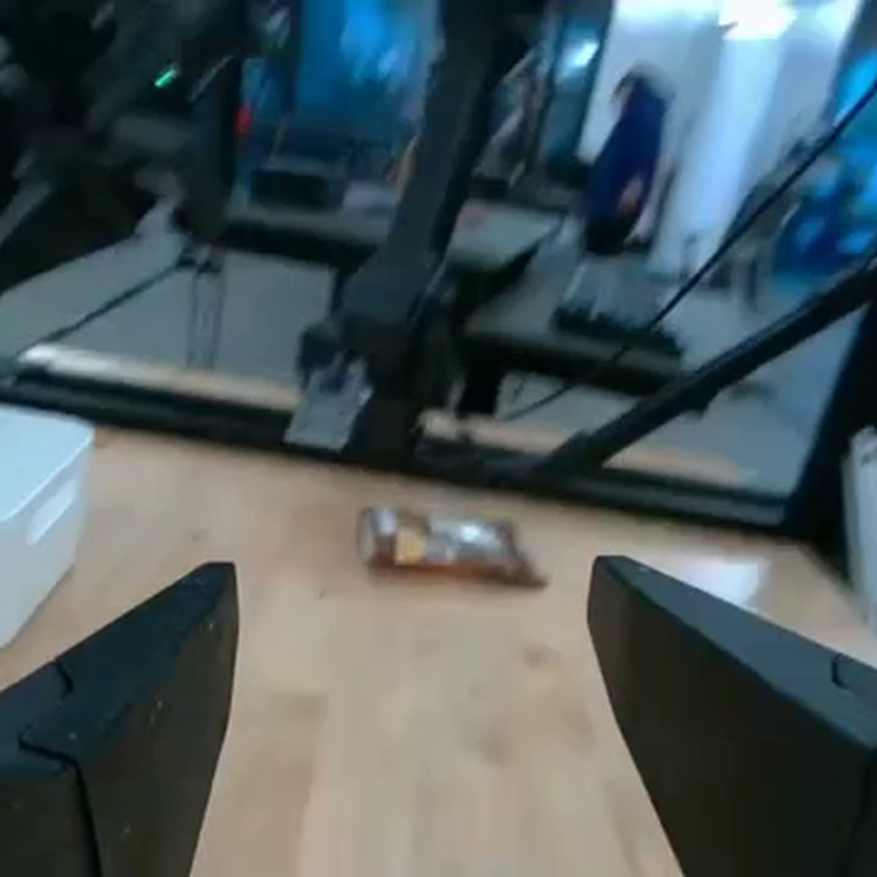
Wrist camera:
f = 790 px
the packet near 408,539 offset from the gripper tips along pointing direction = 370 millimetres
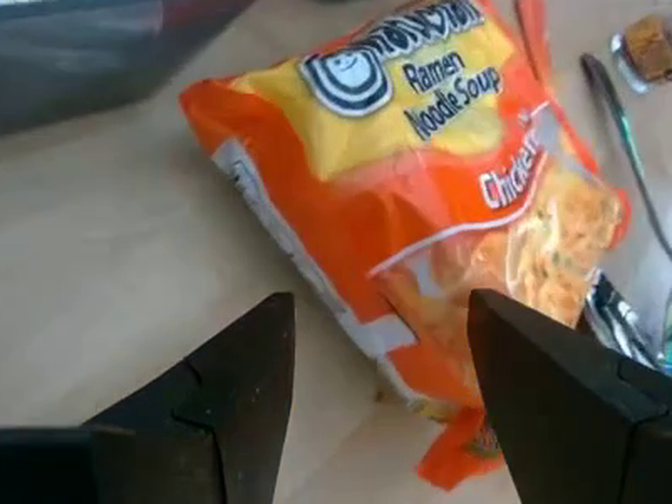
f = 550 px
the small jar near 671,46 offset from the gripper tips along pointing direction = 205 millimetres
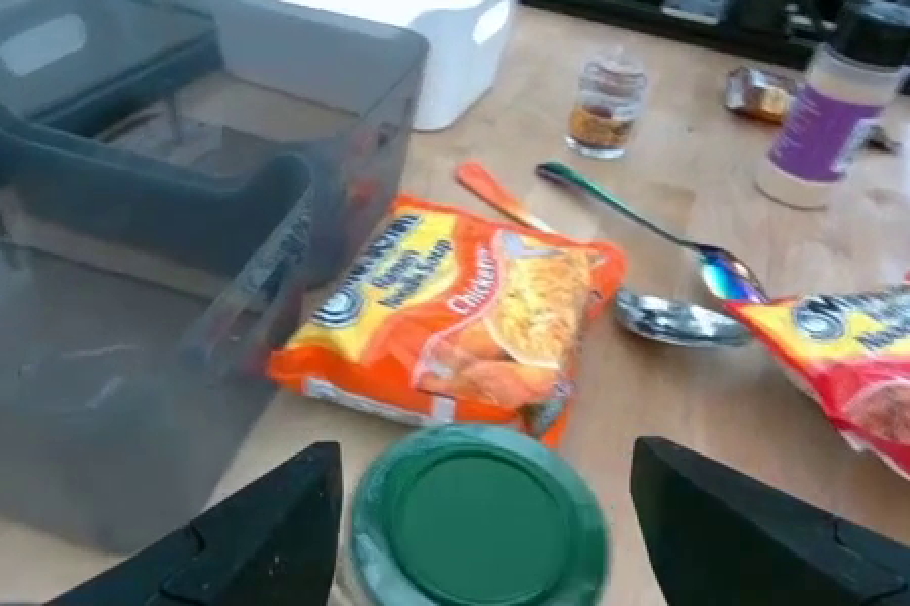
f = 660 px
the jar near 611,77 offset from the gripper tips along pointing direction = 338 millimetres
